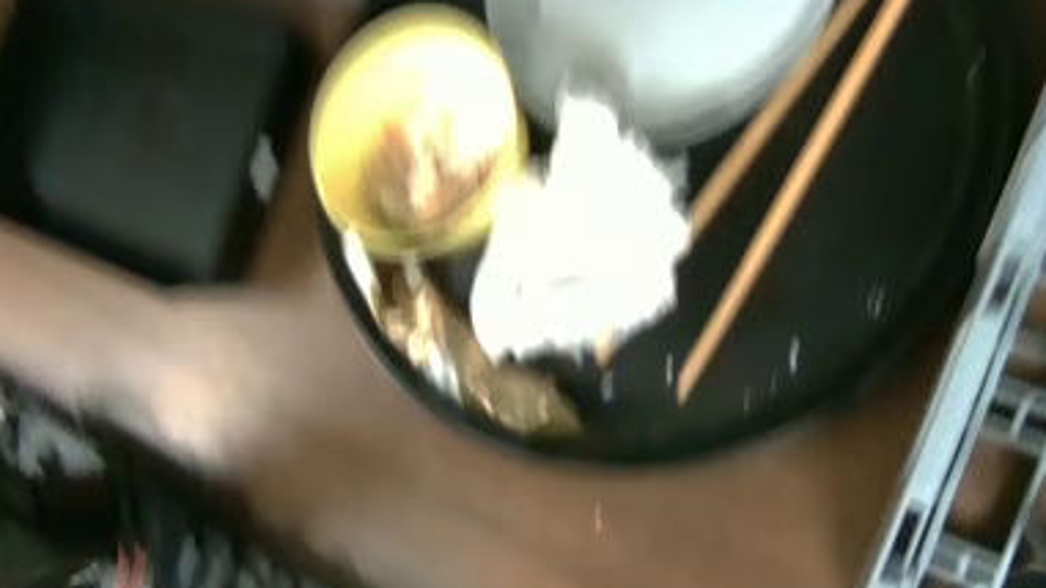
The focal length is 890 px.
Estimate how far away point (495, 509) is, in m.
0.463
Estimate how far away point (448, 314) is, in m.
0.465
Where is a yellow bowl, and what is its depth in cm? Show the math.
Position in the image: (421, 59)
Opposite edges: (312, 165), (513, 102)
Size in pixels = √((513 - 312)² + (165 - 102)²) = 211 px
Real size ≈ 11.7 cm
Depth = focal length · real size / size in pixels = 890 · 11.7 / 211 = 49.4 cm
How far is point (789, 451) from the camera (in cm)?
40.7
